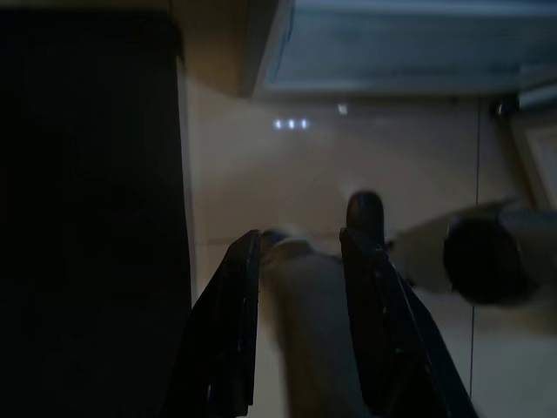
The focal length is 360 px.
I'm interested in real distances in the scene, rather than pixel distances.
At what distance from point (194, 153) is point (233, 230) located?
5.60 inches

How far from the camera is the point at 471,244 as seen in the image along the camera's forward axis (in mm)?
295

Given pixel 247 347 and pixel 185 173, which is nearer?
pixel 247 347

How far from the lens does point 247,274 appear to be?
0.275 ft

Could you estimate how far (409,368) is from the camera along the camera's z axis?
66 mm

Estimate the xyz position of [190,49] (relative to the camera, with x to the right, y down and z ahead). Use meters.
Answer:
(-0.146, -0.253, 0.563)

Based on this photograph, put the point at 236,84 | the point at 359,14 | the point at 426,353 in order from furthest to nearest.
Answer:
the point at 236,84, the point at 359,14, the point at 426,353

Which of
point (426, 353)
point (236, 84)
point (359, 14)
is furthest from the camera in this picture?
point (236, 84)

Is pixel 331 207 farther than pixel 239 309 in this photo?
Yes

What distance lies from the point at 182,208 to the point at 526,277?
0.47 meters

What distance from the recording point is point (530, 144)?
1.876ft

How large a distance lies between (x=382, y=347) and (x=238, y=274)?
35 mm

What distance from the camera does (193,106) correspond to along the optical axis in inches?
22.56

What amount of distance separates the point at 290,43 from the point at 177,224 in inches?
14.15

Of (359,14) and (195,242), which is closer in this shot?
(359,14)

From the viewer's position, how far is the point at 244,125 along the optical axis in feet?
1.93

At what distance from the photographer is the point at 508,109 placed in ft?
1.99

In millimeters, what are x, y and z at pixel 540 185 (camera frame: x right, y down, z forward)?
(424, -36, 578)

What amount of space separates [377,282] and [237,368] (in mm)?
35

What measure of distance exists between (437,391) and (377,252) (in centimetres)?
3.5

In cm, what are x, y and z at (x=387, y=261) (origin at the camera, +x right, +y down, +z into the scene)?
(2.6, 1.3, 8.6)

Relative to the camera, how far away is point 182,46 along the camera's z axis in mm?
562

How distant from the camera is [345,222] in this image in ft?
2.04
